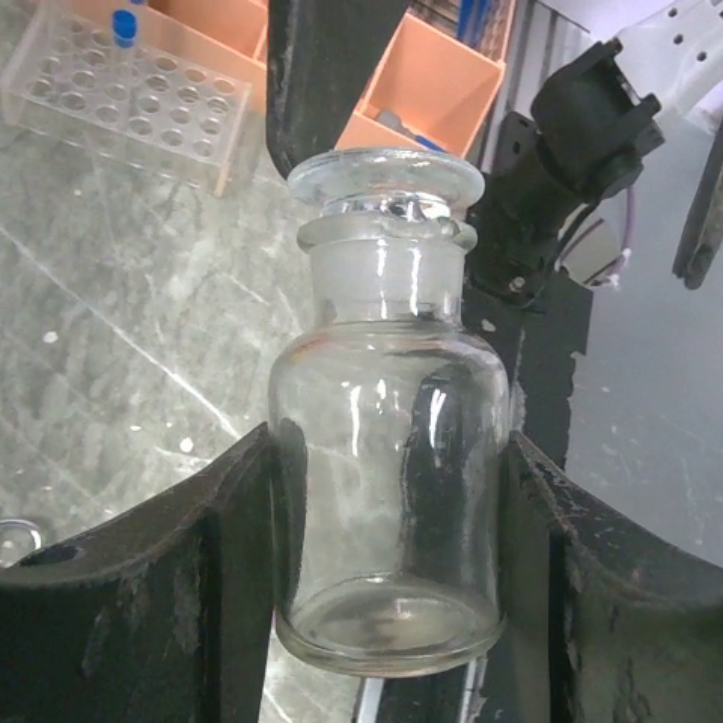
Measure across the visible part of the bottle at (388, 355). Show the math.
Actual span ≈ 8.8 cm
Edge pixels: (388, 149), (388, 677)
Span in pixels = 677 - 149 = 528 px
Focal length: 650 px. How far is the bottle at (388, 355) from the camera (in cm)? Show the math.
Distance from the camera = focal length · actual span / span in pixels = 650 · 8.8 / 528 = 10.8 cm
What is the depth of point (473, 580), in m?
0.108
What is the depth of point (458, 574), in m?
0.107
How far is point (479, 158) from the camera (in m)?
0.554
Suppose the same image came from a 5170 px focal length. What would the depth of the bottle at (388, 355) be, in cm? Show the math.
Distance from the camera = focal length · actual span / span in pixels = 5170 · 8.8 / 528 = 86.2 cm
